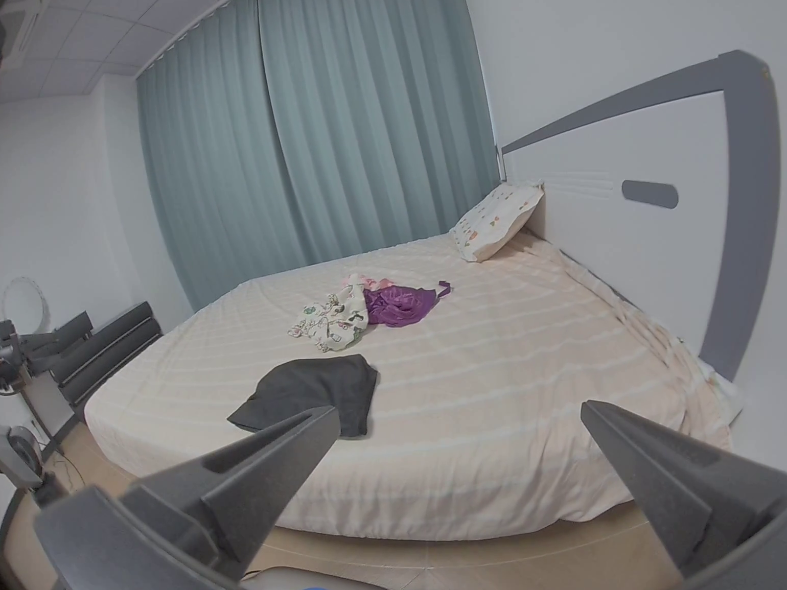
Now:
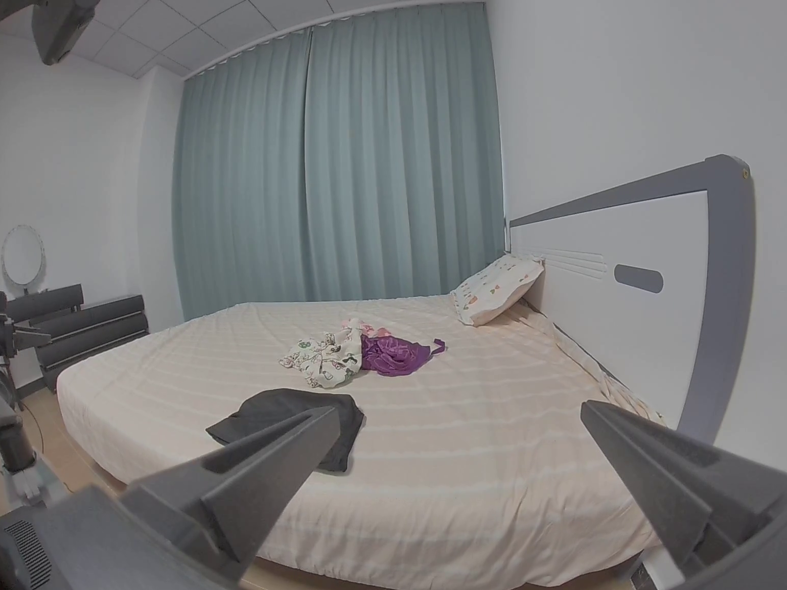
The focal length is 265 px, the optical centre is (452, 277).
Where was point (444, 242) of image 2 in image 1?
[436, 181]
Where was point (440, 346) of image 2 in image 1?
[445, 288]
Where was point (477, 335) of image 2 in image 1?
[482, 271]
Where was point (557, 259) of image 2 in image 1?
[557, 181]
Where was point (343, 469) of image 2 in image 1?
[364, 432]
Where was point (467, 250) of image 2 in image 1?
[461, 184]
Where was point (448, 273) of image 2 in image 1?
[445, 210]
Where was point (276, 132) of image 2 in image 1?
[240, 102]
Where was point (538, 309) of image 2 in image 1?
[542, 236]
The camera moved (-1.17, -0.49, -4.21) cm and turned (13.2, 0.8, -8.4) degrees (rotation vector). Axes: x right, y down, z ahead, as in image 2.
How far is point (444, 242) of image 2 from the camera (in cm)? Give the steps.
Same point in image 1: (436, 181)
Lens distortion: small
With the camera's turn undone = (436, 181) rotated by (-13.2, -0.8, 8.4) degrees = (442, 244)
Shift in x = 442 - 444 = -2 px, too small to triangulate
Estimated depth ~ 202.7 cm
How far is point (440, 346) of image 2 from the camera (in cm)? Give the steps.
Same point in image 1: (445, 288)
Lens distortion: small
With the camera's turn undone = (445, 288) rotated by (-13.2, -0.8, 8.4) degrees = (435, 349)
Shift in x = 435 - 440 = -5 px, too small to triangulate
Estimated depth ~ 87.5 cm
